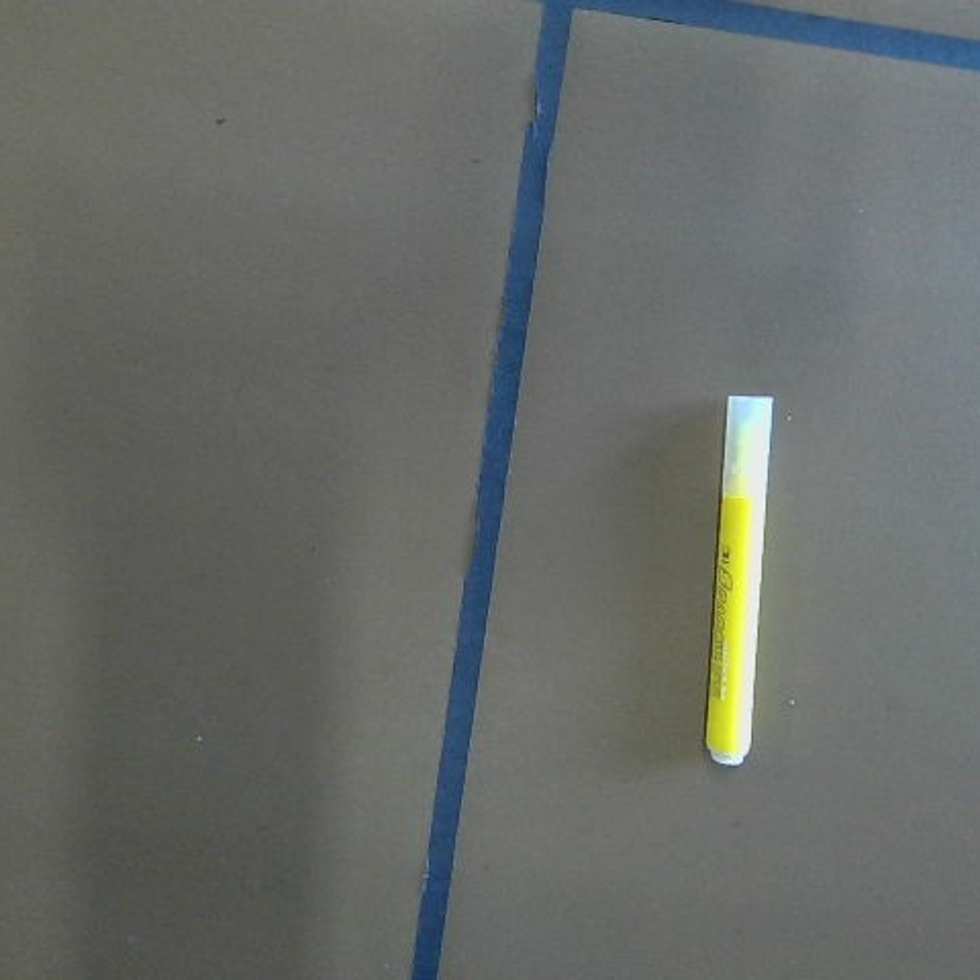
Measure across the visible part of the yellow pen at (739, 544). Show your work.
True size ≈ 13.3 cm
Edge pixels: (726, 764), (749, 397)
Apparent size = √((749 − 726)² + (764 − 397)²) = 368 px
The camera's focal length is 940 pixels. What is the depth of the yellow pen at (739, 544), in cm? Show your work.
Distance = focal length × true size / apparent size = 940 × 13.3 / 368 = 34.0 cm
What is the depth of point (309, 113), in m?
0.323
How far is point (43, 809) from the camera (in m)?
0.344
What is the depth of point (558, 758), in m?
0.348
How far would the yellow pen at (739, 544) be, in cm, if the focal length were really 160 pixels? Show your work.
Distance = focal length × true size / apparent size = 160 × 13.3 / 368 = 5.8 cm
